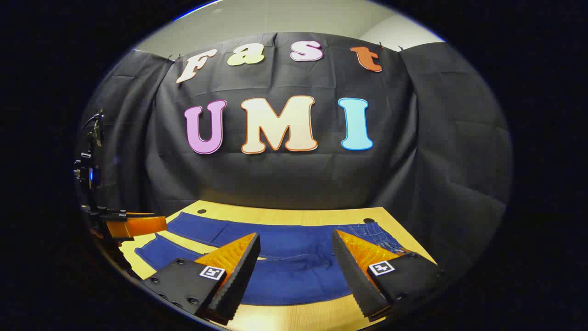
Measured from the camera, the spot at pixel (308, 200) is 73.3 cm away.
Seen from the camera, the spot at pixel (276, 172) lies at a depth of 70.1 cm.
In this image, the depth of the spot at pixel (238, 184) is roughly 71.7 cm.
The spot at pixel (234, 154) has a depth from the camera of 68.3 cm.
